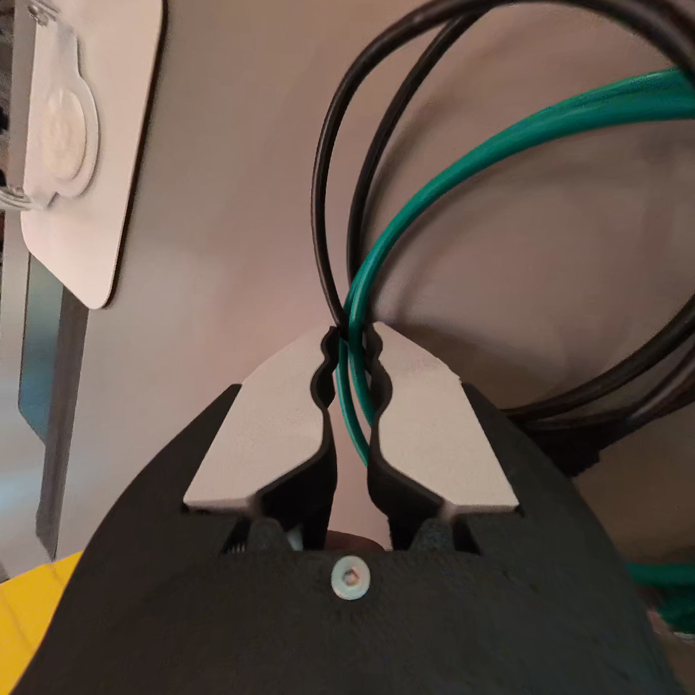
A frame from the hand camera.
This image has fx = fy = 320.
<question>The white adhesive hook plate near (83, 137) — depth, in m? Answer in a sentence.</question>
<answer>The depth of the white adhesive hook plate near (83, 137) is 0.240 m.</answer>
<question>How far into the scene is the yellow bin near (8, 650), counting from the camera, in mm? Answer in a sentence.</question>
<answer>From where the picture was taken, the yellow bin near (8, 650) is about 182 mm away.</answer>
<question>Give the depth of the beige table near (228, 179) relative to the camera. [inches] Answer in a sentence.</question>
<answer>Measured from the camera, the beige table near (228, 179) is 7.4 in away.</answer>
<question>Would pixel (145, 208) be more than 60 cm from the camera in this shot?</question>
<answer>no</answer>
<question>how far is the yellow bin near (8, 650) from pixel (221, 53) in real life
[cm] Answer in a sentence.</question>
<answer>The real-world distance between pixel (221, 53) and the yellow bin near (8, 650) is approximately 35.6 cm.</answer>
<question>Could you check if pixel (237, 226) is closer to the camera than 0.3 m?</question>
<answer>yes</answer>
